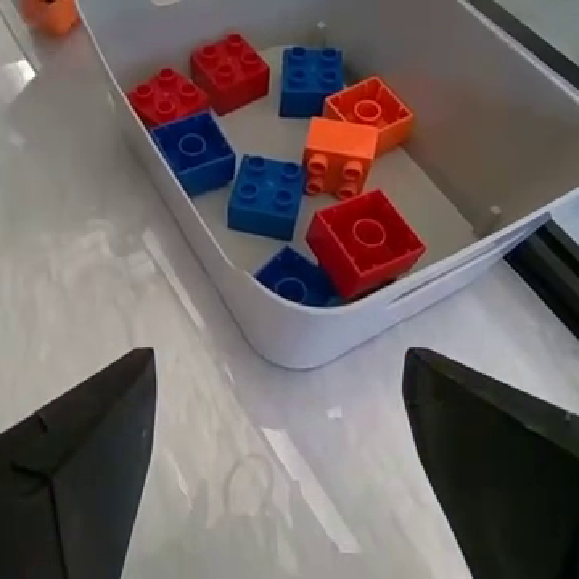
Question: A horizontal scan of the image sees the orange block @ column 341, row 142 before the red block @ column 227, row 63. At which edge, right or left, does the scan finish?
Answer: Left.

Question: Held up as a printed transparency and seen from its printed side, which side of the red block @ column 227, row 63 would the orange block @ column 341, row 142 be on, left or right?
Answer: Right.

